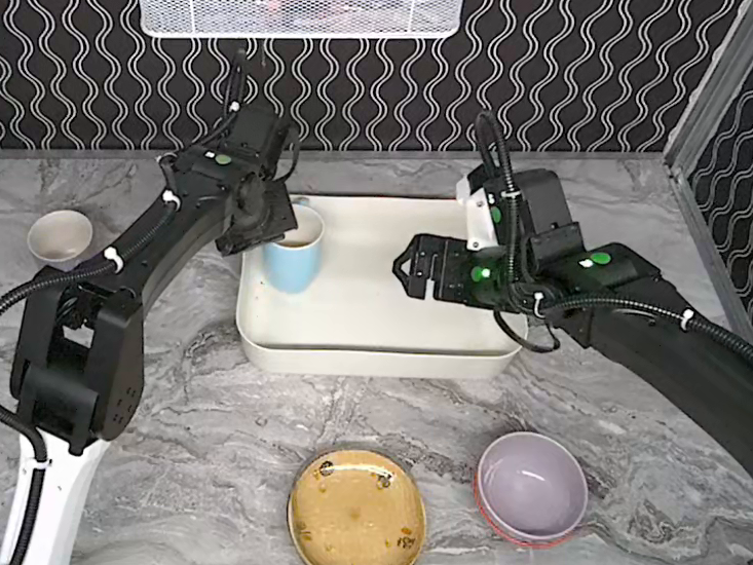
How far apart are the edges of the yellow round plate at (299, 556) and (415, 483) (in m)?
0.152
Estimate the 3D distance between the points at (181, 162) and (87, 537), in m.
0.440
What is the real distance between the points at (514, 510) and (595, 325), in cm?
31.8
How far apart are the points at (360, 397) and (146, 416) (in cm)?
26.7
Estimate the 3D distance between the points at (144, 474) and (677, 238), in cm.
82.3
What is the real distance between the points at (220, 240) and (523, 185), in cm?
39.1
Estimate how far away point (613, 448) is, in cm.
92.2
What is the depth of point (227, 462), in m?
0.912
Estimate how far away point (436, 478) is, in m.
0.901
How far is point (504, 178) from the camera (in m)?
0.659
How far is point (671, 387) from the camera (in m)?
0.544
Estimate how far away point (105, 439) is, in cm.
60.9
